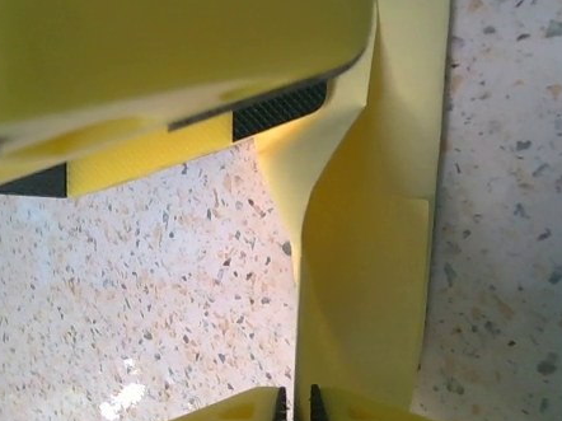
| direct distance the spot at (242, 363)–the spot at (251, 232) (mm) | 37 |
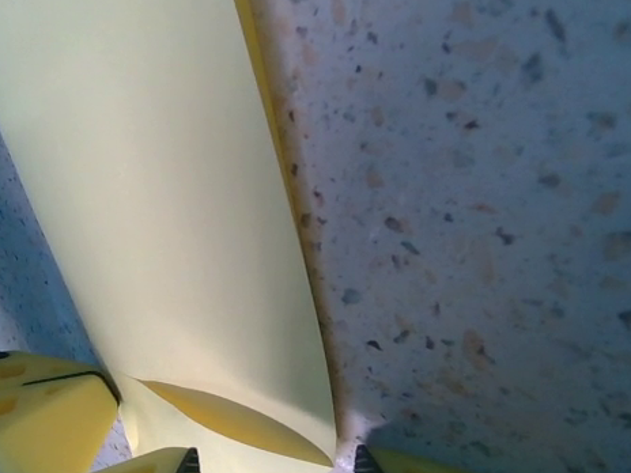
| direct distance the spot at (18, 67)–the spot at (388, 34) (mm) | 97 |
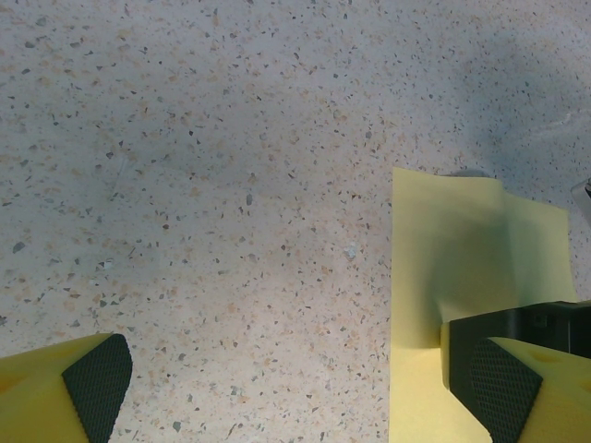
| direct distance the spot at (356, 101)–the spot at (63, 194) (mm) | 159 |
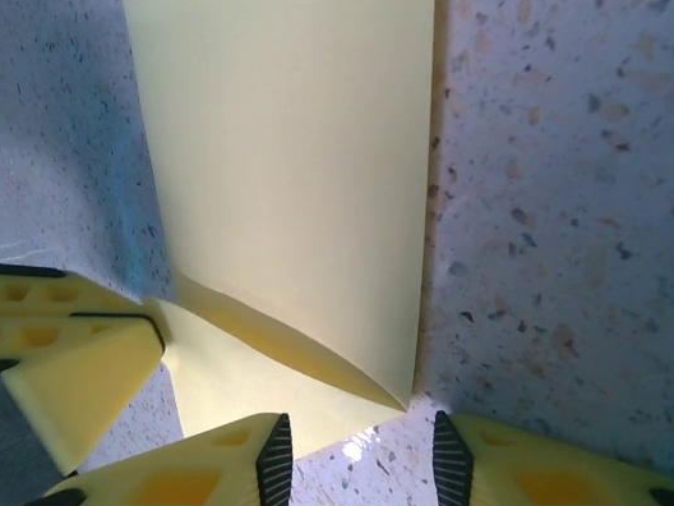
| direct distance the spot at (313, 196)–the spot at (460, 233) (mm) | 36 |
